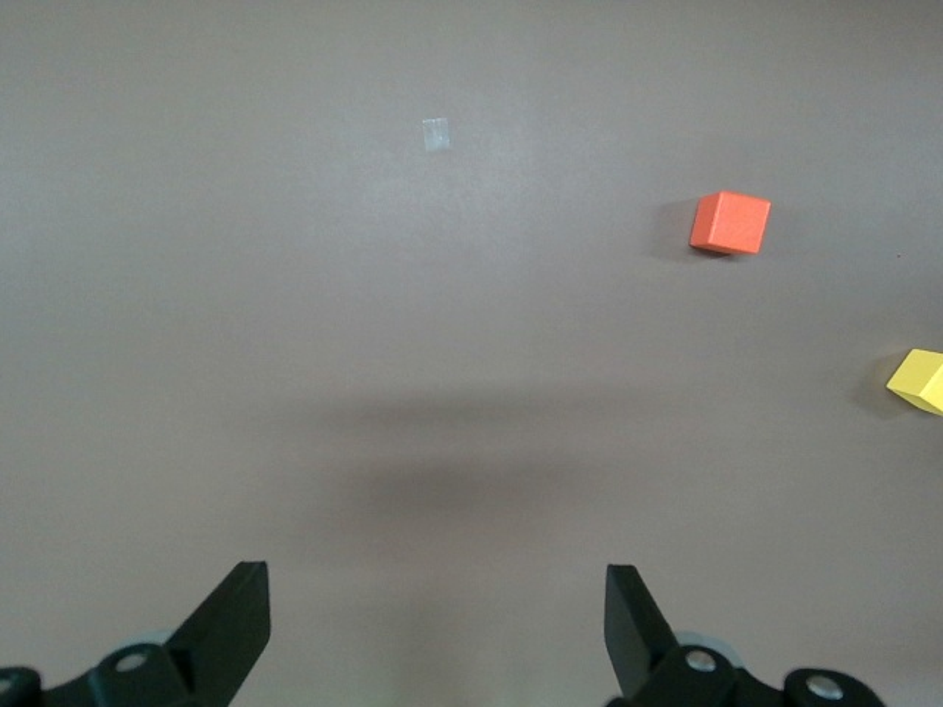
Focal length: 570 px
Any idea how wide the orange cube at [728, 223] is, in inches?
roughly 2.5 inches

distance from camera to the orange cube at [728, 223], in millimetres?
roughly 531 millimetres

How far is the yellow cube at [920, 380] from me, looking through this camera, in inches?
roughly 22.7 inches

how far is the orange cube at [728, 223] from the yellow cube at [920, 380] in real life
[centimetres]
roughly 26.7 centimetres

